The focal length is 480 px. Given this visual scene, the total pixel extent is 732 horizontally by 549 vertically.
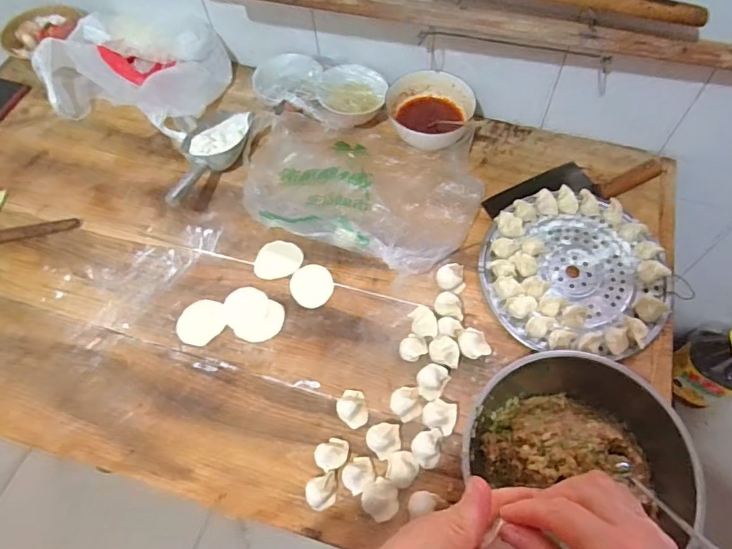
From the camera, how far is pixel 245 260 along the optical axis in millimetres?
725

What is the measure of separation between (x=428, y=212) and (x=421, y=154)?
0.444 ft

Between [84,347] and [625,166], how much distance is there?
0.853m

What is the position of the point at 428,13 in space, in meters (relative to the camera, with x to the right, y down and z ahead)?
(0.087, -0.355, 0.646)

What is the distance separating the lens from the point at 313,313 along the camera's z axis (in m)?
0.672

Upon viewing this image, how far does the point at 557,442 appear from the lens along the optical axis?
1.677ft

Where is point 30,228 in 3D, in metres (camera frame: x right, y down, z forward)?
(-0.503, -0.070, 0.781)

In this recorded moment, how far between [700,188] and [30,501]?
1731 mm

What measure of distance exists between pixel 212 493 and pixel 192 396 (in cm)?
12.1

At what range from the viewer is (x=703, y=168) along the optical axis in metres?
0.840

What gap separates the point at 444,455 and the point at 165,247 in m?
0.501

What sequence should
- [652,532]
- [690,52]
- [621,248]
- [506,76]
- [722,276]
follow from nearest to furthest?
[652,532] < [690,52] < [621,248] < [506,76] < [722,276]

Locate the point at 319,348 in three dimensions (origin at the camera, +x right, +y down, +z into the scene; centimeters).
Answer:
(-5.9, 9.8, 64.8)

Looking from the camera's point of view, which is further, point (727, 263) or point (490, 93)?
point (727, 263)

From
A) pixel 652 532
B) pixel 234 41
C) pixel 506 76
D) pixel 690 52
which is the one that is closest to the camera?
pixel 652 532

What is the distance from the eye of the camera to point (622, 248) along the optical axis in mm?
675

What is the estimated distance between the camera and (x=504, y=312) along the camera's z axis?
0.646 metres

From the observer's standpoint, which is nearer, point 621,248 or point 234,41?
point 621,248

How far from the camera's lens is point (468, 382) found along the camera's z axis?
1.996 feet

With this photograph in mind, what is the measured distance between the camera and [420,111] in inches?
32.20

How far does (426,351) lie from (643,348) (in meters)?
0.283

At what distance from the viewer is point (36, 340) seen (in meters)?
0.692

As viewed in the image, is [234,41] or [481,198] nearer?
[481,198]
